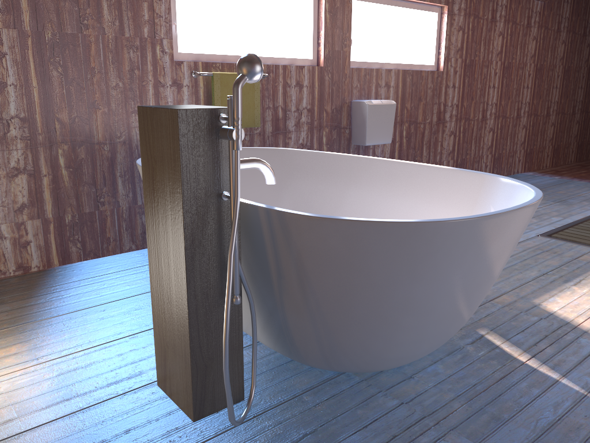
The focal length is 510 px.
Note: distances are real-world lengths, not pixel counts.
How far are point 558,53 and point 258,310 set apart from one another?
6049 millimetres

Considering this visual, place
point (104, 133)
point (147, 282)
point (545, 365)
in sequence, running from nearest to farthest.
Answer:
point (545, 365) < point (147, 282) < point (104, 133)

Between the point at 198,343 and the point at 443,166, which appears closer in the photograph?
the point at 198,343

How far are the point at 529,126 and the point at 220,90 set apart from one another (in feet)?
14.4

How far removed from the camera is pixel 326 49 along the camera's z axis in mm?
3930

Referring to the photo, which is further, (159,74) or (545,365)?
(159,74)

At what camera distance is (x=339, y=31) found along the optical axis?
3.97 m

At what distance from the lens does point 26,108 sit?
2.71 metres

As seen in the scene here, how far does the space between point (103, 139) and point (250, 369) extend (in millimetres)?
1787

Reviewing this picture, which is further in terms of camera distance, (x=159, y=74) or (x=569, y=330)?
(x=159, y=74)

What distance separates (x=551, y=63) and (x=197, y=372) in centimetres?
626

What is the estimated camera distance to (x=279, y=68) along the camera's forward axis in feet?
12.1

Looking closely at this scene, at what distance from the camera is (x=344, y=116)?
419 centimetres

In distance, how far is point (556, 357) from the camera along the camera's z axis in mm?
1983

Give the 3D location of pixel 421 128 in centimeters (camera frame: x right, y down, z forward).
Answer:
(120, -88, 486)

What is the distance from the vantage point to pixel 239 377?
1.67 meters

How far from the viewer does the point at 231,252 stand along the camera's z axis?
1.42 meters

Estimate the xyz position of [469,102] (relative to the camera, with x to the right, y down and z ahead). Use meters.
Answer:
(1.80, -1.23, 5.27)

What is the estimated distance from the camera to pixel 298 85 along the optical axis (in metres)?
3.83

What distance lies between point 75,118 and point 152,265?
162 cm

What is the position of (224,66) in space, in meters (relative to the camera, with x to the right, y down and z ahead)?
(-0.47, -1.04, 3.41)

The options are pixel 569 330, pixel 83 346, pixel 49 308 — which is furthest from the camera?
pixel 49 308

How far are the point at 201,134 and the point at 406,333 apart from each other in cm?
90
